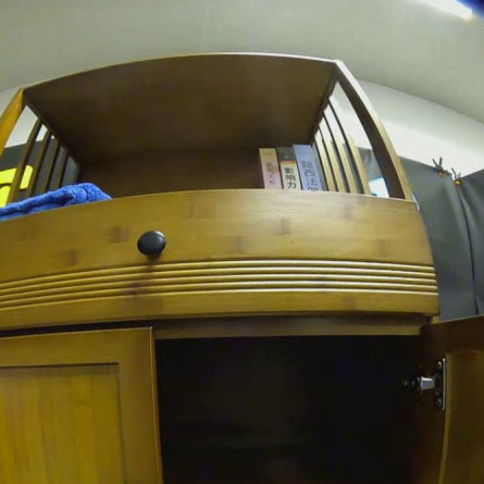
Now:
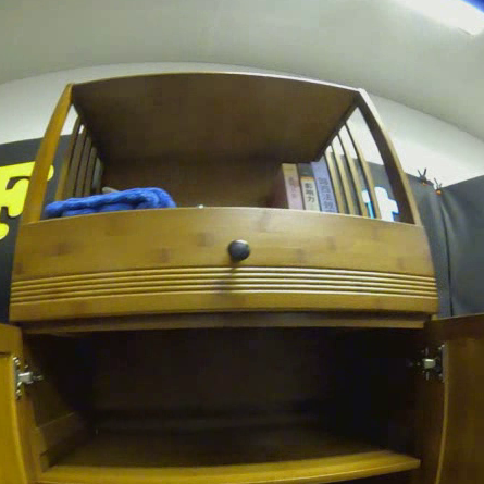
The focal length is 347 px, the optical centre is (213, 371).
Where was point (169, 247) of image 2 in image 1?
[78, 247]
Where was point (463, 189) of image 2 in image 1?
[483, 178]
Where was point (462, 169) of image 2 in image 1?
[480, 158]
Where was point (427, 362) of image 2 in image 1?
[424, 382]
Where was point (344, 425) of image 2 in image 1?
[336, 450]
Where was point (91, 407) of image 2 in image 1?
hidden
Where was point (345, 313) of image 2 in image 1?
[302, 317]
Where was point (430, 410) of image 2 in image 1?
[425, 446]
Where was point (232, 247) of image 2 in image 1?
[144, 240]
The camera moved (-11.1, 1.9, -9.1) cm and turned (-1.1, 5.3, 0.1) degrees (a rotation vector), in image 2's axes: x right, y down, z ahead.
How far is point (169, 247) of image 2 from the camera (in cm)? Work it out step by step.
In image 1: (78, 247)
Lens distortion: too large to triangulate
Estimated depth: about 39.3 cm
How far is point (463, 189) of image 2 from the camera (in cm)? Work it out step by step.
In image 1: (483, 178)
Lens distortion: too large to triangulate
Estimated depth: about 96.1 cm
